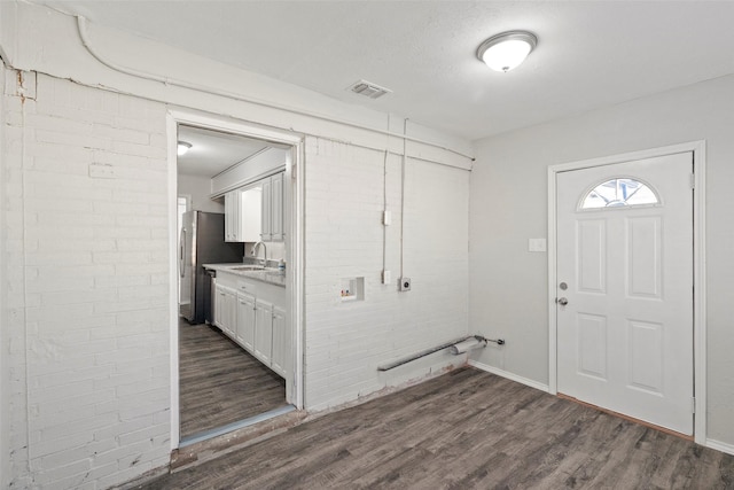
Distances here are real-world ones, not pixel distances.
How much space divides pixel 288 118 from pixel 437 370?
9.44ft

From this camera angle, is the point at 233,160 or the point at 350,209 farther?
the point at 233,160

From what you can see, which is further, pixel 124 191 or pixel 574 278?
pixel 574 278

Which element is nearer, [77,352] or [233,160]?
[77,352]

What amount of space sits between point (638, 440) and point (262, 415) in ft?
9.13

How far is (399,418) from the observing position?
9.21 feet

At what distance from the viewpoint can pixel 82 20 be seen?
1.81 m

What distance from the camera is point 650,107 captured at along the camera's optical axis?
8.95ft

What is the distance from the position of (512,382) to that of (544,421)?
30.2 inches

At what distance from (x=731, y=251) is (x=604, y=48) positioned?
1660 millimetres

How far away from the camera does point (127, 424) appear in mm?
2000

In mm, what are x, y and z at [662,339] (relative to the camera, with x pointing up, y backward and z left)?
(-729, -2701, -2291)

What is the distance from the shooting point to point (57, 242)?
1794 mm

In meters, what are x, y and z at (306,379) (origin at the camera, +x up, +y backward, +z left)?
(-1.06, -2.76, 0.48)

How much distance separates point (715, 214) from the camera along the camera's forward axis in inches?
96.9

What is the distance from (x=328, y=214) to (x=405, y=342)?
58.8 inches

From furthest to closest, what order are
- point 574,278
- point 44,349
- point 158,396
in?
point 574,278, point 158,396, point 44,349

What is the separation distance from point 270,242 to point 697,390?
496 centimetres

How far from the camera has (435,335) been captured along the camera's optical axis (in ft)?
12.1

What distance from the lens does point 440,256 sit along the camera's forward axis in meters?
3.73

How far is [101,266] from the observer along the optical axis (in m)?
1.92

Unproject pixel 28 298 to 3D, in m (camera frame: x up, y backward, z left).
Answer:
(-0.27, -1.72, 1.68)

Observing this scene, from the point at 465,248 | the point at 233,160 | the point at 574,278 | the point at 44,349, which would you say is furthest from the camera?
the point at 233,160
